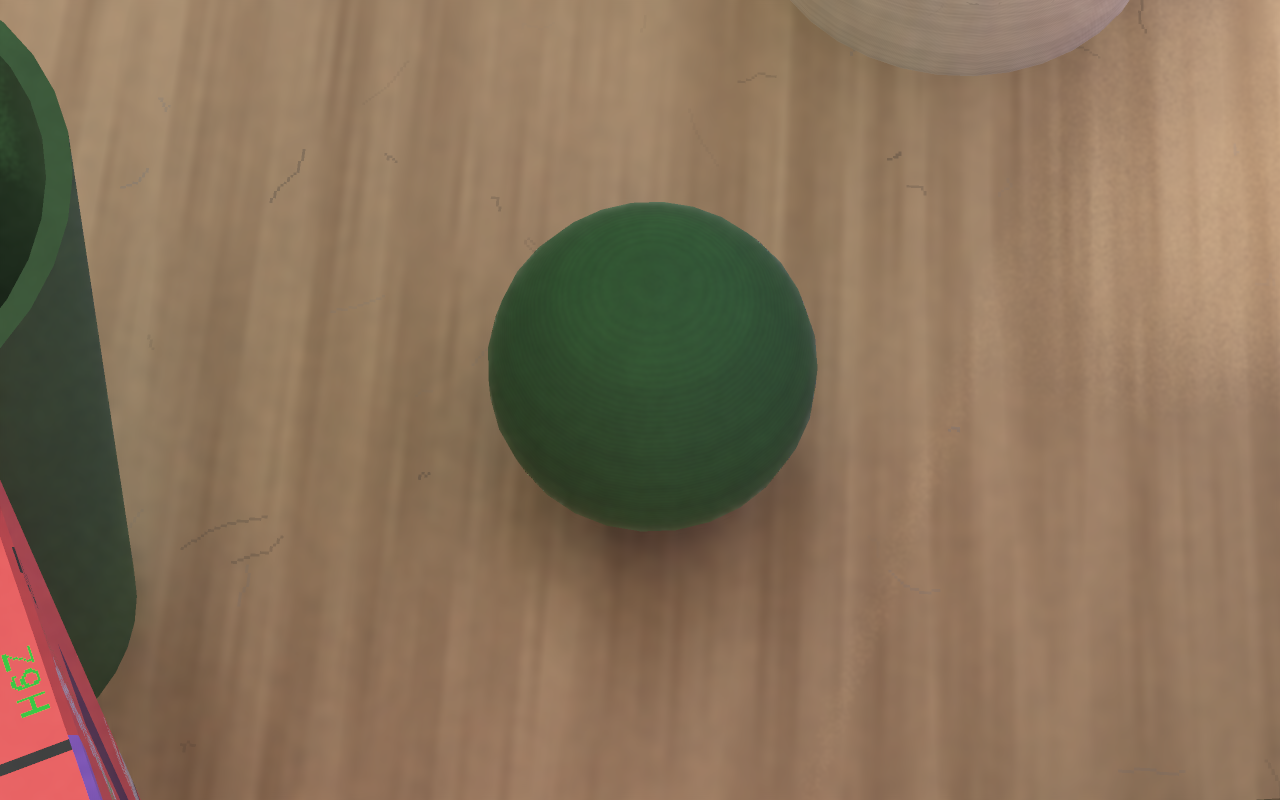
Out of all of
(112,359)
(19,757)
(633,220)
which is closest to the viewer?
(19,757)

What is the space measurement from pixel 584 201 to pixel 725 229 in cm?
5.6

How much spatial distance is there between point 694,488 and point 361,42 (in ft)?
0.375

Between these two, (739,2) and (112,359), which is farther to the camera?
(739,2)

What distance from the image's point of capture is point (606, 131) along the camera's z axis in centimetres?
45.8

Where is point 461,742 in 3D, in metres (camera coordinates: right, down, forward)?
(-0.026, 0.049, 0.408)

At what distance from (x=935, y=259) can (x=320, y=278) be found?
9.7 centimetres

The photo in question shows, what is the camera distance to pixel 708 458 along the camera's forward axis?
391 millimetres

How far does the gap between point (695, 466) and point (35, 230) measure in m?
0.096

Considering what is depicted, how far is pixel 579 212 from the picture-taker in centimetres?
45.1

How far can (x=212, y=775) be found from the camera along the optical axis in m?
0.405

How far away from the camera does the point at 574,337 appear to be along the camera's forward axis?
0.389 m

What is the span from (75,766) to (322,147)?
23.4 cm

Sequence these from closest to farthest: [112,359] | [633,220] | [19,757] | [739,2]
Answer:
[19,757], [633,220], [112,359], [739,2]

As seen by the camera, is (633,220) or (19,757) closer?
(19,757)

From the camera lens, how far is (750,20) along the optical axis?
0.468 m

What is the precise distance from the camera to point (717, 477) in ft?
1.293

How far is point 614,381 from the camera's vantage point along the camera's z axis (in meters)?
0.387

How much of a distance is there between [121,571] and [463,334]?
7.1 cm

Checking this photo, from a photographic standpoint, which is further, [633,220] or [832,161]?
[832,161]

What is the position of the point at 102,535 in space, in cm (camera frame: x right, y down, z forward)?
(-7.2, 1.8, 37.8)

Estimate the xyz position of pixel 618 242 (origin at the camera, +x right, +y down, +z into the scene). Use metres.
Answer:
(-0.003, -0.022, 0.394)

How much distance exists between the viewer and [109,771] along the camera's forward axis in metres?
0.275
